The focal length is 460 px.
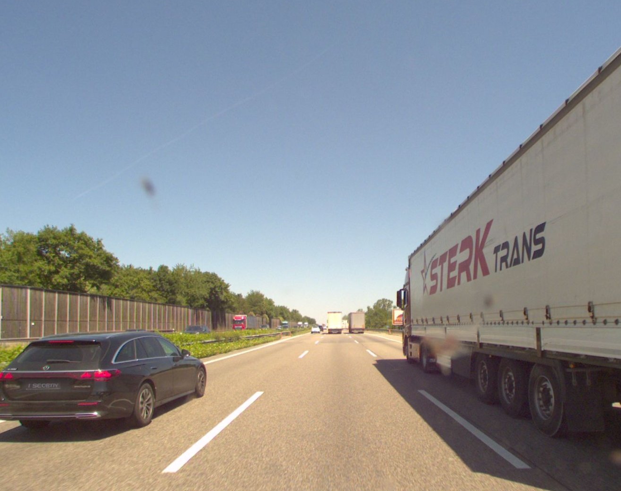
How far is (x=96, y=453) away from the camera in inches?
212

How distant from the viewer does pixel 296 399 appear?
9052 millimetres

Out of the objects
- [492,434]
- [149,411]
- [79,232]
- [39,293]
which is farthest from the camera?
[79,232]

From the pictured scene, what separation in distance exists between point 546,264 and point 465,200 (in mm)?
3871

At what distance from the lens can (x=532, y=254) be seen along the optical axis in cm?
616

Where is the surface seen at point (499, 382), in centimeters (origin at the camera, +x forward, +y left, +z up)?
(756, -331, -236)

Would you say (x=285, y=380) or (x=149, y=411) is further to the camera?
(x=285, y=380)

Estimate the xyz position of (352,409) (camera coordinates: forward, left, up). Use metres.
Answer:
(7.99, -0.78, -2.95)

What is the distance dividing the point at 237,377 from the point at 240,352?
15.2 meters

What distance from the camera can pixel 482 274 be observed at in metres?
8.31

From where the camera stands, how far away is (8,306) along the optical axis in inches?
1603

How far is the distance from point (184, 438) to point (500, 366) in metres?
5.27

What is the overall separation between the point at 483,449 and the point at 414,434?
0.98 meters

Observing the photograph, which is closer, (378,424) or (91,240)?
(378,424)

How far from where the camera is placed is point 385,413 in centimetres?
745

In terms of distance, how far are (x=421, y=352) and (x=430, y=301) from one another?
8.42 ft

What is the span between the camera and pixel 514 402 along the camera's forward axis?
274 inches

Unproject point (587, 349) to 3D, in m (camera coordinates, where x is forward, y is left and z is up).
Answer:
(4.63, -2.96, -1.09)

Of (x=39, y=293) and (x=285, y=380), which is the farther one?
(x=39, y=293)

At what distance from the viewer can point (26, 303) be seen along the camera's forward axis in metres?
42.1

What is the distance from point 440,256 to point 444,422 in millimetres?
5671

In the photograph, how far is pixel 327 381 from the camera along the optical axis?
1211cm

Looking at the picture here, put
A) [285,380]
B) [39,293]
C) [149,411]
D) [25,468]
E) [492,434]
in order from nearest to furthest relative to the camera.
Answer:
1. [25,468]
2. [492,434]
3. [149,411]
4. [285,380]
5. [39,293]
